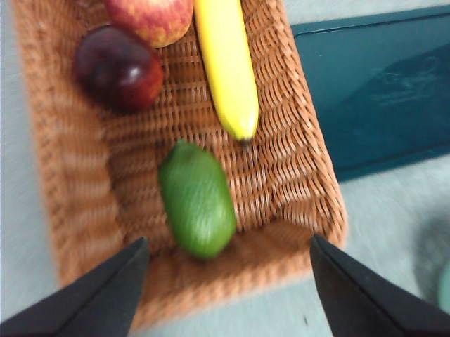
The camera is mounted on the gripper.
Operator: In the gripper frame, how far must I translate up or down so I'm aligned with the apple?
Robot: Up 3.7 in.
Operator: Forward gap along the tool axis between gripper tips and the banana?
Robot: 6.6 in.
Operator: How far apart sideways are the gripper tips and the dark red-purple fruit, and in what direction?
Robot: Left 3.1 in.
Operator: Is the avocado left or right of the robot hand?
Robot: Left.
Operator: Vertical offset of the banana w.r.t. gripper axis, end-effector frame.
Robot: Up 2.4 in.
